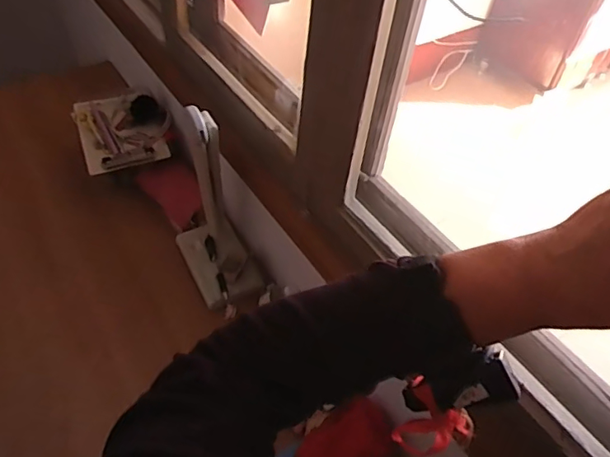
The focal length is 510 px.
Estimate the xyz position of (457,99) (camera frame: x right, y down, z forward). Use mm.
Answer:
(766, -652, 2643)

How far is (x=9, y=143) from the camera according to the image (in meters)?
1.312

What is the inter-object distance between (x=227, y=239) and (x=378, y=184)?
1.052ft

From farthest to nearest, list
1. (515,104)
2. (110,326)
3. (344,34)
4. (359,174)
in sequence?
(515,104) > (110,326) > (359,174) > (344,34)

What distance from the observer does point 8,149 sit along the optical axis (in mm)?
1320

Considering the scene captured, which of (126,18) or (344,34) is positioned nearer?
(344,34)

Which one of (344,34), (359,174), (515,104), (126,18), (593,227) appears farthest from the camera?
(515,104)

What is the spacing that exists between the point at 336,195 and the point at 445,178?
7.490ft

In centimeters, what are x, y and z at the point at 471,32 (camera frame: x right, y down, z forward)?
(84.7, -99.7, 267.5)

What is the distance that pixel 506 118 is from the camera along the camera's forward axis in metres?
2.592

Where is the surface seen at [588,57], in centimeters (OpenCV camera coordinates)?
(133.4, -80.8, 250.1)

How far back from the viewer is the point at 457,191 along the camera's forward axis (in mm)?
2759

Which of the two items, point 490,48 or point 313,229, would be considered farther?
point 490,48

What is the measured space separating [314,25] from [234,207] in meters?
0.368

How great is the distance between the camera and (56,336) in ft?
2.668

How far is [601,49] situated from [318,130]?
2.463m

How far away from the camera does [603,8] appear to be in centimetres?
223.7

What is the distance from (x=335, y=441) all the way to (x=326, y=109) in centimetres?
42.9

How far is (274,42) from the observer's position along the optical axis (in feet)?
2.823

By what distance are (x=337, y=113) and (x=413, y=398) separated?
1.023 ft

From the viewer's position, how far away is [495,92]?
2.626m

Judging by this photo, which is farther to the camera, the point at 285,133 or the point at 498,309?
the point at 285,133

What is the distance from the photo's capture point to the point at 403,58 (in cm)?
55.3
